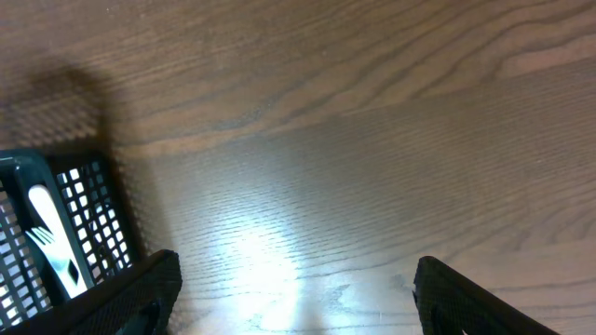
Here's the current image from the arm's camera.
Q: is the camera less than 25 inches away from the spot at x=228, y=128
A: Yes.
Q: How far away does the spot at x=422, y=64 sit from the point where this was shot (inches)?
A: 10.8 inches.
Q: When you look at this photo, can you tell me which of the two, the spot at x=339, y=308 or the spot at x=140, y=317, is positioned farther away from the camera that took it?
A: The spot at x=339, y=308.
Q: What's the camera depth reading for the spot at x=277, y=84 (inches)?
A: 11.2 inches.
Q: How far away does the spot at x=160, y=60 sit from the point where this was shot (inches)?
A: 11.2 inches.
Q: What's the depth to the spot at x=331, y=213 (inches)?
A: 12.3 inches.
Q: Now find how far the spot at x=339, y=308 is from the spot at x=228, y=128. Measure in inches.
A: 9.1 inches.
